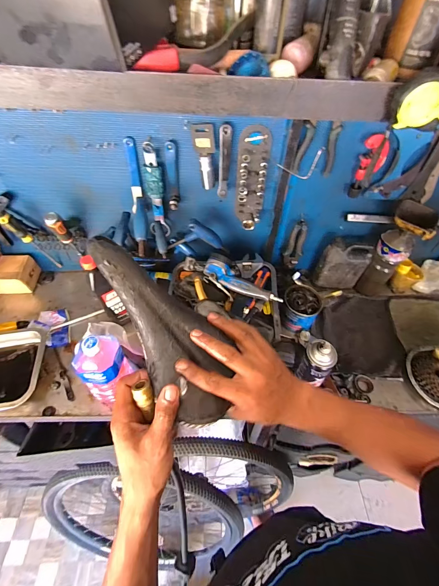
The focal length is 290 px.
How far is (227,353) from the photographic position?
36.2 centimetres

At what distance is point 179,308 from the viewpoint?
39.3 cm

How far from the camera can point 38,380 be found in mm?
734

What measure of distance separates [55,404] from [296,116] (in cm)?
75.6

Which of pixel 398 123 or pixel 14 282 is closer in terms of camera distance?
pixel 398 123

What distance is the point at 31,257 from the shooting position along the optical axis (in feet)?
2.826

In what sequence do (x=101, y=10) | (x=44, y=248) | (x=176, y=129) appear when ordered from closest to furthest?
(x=101, y=10) → (x=176, y=129) → (x=44, y=248)

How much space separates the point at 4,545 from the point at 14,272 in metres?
1.099

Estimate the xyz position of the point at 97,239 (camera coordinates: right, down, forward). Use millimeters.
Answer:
(-154, -71, 370)

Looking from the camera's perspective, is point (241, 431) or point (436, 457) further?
point (241, 431)

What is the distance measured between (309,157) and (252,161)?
0.133 m

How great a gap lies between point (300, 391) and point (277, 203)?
0.472 metres

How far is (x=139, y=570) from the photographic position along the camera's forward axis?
35.3 cm

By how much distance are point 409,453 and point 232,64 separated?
55.4 cm

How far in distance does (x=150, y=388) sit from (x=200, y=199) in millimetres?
499

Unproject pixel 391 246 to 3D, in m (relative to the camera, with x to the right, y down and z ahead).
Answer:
(0.454, -0.126, 0.753)

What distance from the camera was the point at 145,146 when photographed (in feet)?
1.969

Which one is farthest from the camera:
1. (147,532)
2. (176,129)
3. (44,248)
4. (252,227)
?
(44,248)

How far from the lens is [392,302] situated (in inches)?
35.50

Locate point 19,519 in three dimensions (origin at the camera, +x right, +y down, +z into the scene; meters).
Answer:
(-0.780, 0.869, 1.294)

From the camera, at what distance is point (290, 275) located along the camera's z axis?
36.03 inches

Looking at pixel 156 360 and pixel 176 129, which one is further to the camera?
pixel 176 129

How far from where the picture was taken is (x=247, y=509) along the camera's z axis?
4.080 feet
